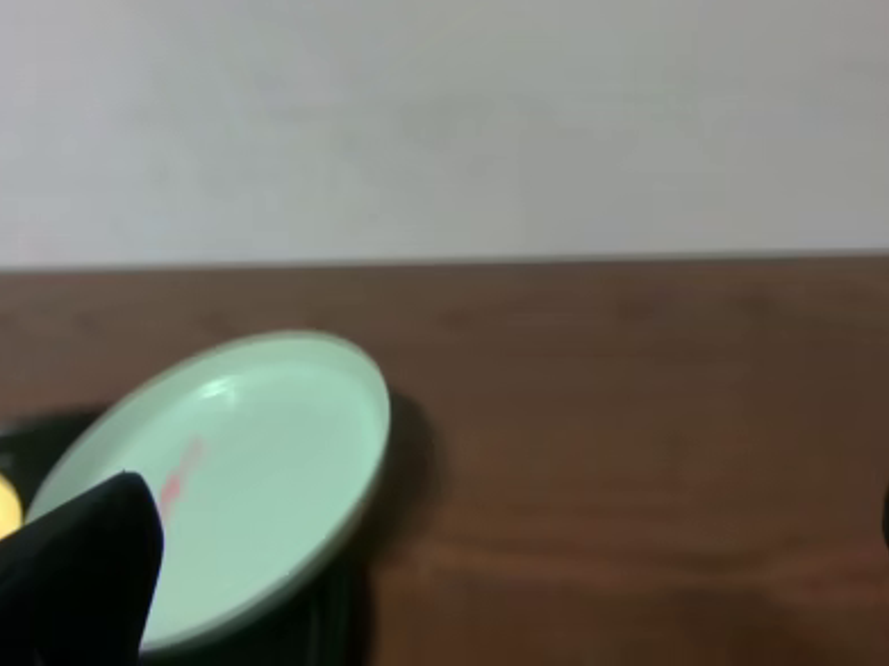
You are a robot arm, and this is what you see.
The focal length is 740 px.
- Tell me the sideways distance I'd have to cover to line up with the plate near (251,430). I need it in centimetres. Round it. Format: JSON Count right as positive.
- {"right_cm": -14}
